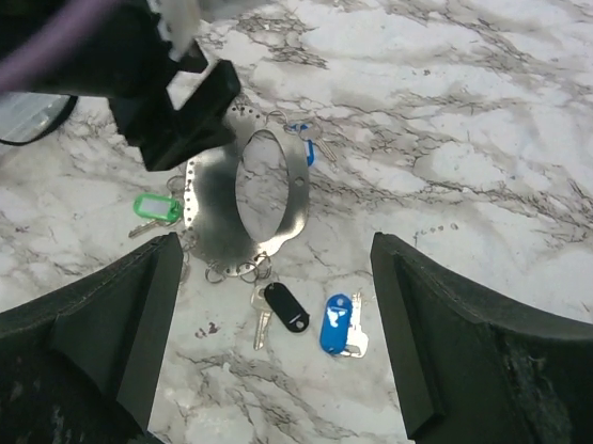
[INFO] the blue-tagged key at (338, 307) offset from fingertips along pointing direction: 7.2 centimeters
[INFO] the bare metal key at (260, 304) from gripper fingertips: 23.1 centimeters
[INFO] the perforated half-round metal plate at (224, 243) lateral offset from jaws: left by 5.4 centimeters
